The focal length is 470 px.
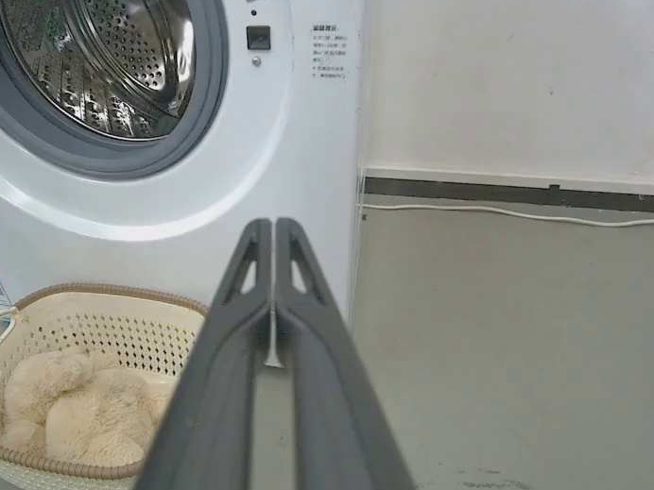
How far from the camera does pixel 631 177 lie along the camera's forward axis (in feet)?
3.292

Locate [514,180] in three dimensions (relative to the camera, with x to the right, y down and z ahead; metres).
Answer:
(0.390, -0.138, 1.032)

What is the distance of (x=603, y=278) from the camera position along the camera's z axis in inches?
34.87

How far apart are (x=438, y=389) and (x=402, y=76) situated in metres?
0.588

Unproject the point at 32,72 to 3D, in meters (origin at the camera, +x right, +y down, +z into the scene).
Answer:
(-0.390, -0.229, 0.552)

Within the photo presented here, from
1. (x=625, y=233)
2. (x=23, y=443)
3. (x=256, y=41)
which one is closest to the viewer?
(x=256, y=41)

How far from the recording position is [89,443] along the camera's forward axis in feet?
1.635

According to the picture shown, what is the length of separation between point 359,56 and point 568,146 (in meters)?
0.738

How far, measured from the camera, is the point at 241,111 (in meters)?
0.462

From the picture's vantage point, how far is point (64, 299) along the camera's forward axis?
0.615 metres

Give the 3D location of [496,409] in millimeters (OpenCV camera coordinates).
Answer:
(224, 219, 678)

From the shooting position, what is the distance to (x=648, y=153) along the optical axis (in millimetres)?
971

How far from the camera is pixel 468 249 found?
95.4cm

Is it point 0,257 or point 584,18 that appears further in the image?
point 584,18

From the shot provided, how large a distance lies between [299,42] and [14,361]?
1.776 ft

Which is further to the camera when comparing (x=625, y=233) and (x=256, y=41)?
(x=625, y=233)

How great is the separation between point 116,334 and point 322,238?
348 millimetres

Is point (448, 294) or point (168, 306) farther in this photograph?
point (448, 294)

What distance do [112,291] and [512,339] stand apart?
60.3 cm

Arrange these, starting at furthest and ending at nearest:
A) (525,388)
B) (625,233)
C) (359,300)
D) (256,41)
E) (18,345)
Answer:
(625,233), (359,300), (525,388), (18,345), (256,41)

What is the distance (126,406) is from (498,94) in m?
0.847

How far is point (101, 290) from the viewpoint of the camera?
2.010 feet

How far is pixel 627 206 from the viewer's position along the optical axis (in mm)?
1032
